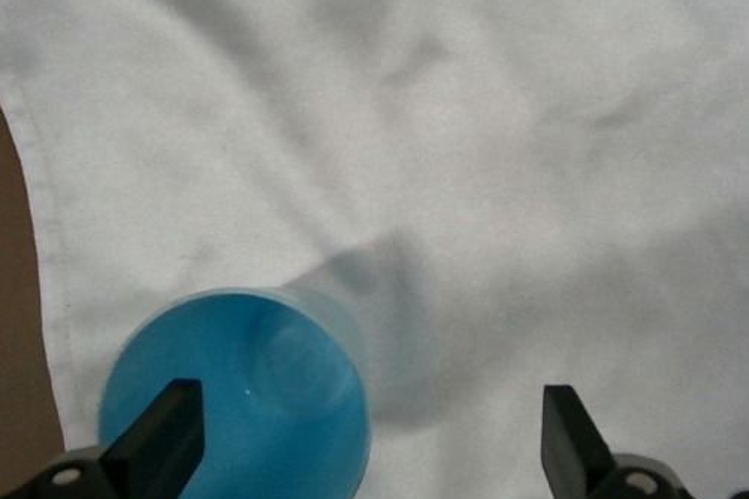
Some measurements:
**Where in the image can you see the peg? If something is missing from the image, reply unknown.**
unknown

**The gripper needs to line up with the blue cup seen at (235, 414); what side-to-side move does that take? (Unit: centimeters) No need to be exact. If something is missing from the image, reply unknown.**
6 cm left

